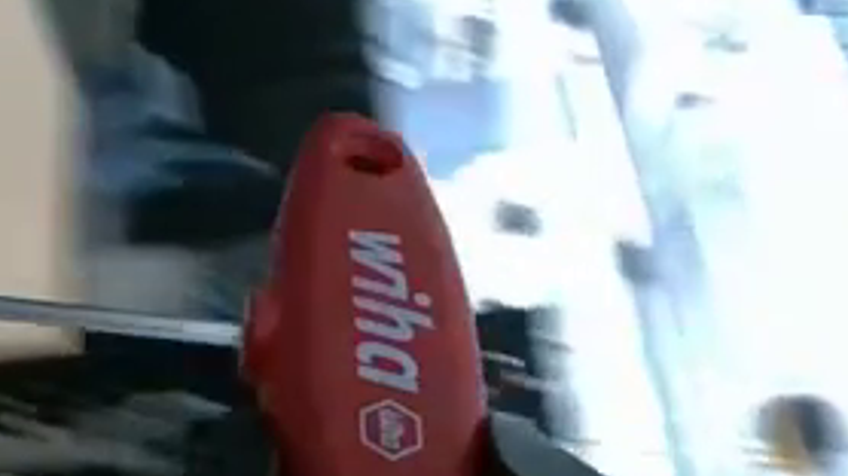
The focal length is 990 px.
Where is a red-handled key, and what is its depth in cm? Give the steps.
Location: (358, 337)
Opposite edges: (269, 421), (480, 373)
Size in pixels = √((480 − 269)² + (421 − 373)²) = 216 px
Physical size ≈ 2.3 cm
Distance = focal length × physical size ÷ size in pixels = 990 × 2.3 ÷ 216 = 10.5 cm
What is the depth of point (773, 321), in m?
3.40
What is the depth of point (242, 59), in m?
3.55
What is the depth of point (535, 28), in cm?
402.3
